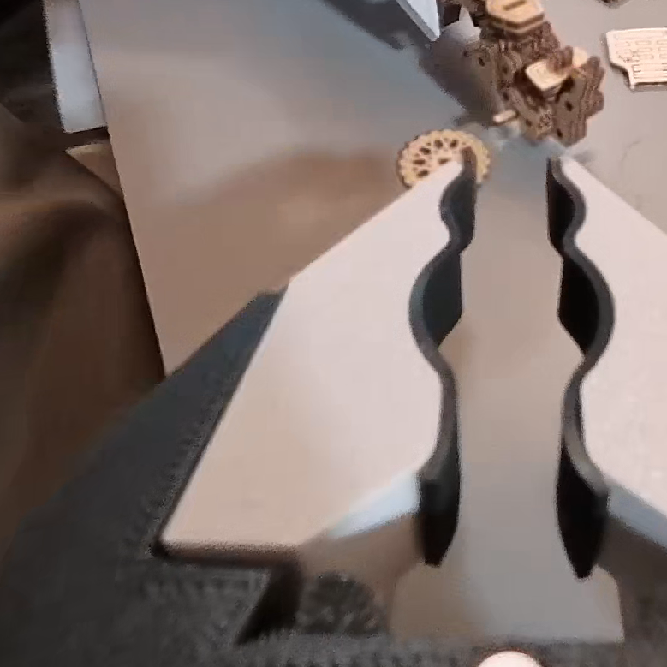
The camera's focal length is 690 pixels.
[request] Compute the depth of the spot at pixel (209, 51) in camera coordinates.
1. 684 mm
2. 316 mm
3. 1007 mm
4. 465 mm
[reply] 2. 316 mm
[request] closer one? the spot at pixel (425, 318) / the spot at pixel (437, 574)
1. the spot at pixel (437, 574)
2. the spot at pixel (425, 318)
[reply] 2. the spot at pixel (425, 318)
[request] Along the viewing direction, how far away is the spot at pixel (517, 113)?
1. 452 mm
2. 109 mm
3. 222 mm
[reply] 3. 222 mm
